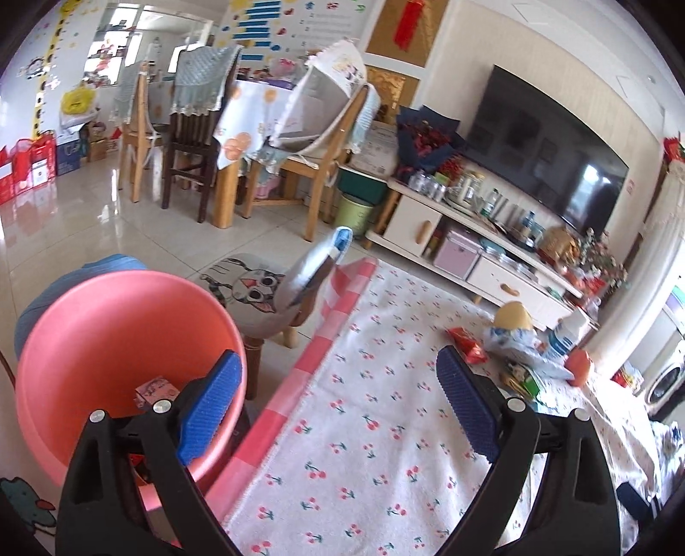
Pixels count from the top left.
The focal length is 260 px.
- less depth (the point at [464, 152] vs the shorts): No shorts in view.
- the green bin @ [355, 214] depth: 1.5 m.
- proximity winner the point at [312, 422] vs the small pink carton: The point at [312, 422].
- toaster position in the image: Not found.
